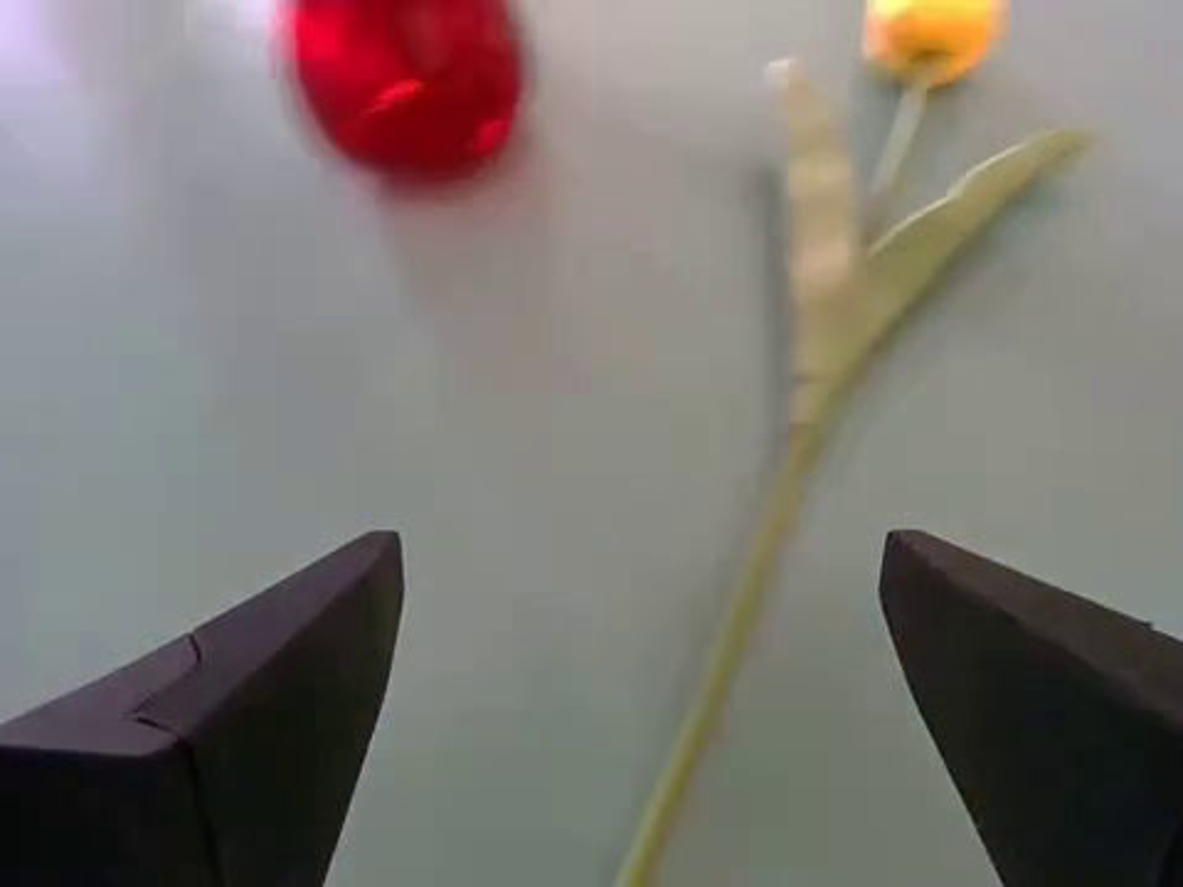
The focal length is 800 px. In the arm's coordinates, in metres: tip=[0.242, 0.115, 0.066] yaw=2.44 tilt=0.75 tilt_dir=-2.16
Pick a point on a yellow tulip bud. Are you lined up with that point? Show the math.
Yellow tulip bud: at (927, 35)
Going straight down, the gripper lands at: (672, 652)
Offset right in the picture ≈ 0.077 m
Offset up in the picture ≈ 0.162 m
Picture right, in the arm's axes = (cos(yaw), sin(yaw)) = (cos(2.44), sin(2.44)) = (-0.764, 0.645)
Picture up, in the arm's axes = (-sin(yaw), cos(yaw)) = (-0.645, -0.764)
Move = offset right × picture right + offset up × picture up = 0.077 × (-0.764, 0.645) + 0.162 × (-0.645, -0.764) = (-0.163, -0.074) m
Goal = tip + move = (0.242, 0.115) + (-0.163, -0.074) = (0.079, 0.041) m
Distance to move = √((-0.163)² + (-0.074)²) = 0.179 m
Lined up (within 0.02 m)? 0.179 ≥ 0.02, so no
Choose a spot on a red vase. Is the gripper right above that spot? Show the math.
Red vase: at (407, 62)
Going straight down, the gripper lands at: (672, 652)
Offset right in the picture ≈ -0.064 m
Offset up in the picture ≈ 0.147 m
Picture right, in the arm's axes = (cos(yaw), sin(yaw)) = (cos(2.44), sin(2.44)) = (-0.764, 0.645)
Picture up, in the arm's axes = (-sin(yaw), cos(yaw)) = (-0.645, -0.764)
Move = offset right × picture right + offset up × picture up = -0.064 × (-0.764, 0.645) + 0.147 × (-0.645, -0.764) = (-0.046, -0.154) m
Goal = tip + move = (0.242, 0.115) + (-0.046, -0.154) = (0.196, -0.039) m
Distance to move = √((-0.046)² + (-0.154)²) = 0.161 m
Lined up (within 0.02 m)? 0.161 ≥ 0.02, so no
